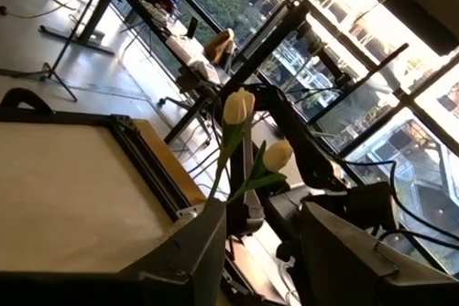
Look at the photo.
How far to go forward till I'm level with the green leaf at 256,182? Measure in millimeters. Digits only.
290
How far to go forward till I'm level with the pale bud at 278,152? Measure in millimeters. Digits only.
273
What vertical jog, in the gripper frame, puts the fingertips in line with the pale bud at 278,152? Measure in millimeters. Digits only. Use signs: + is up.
-60
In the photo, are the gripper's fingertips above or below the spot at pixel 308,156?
below
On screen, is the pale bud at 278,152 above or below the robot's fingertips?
above
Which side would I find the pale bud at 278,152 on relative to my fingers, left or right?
right
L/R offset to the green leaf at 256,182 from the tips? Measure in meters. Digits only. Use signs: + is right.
0.029
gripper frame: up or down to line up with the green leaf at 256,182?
down
